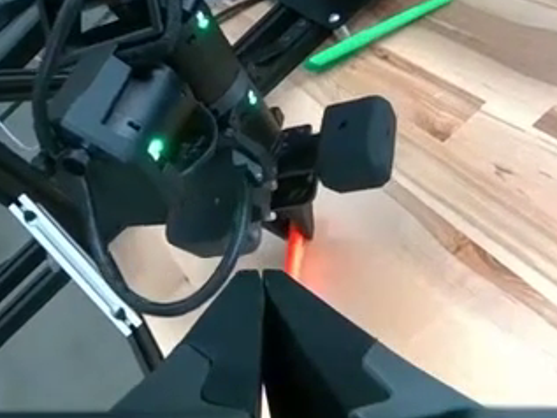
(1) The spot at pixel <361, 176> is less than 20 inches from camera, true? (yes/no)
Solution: yes
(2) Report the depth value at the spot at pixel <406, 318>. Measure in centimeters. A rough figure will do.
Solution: 39 centimeters
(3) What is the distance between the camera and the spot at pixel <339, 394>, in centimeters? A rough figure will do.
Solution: 6 centimeters
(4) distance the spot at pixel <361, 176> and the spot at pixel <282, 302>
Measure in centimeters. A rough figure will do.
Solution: 25 centimeters
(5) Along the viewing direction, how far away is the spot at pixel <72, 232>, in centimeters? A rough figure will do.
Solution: 52 centimeters
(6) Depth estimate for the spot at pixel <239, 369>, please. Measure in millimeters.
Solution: 67 millimeters
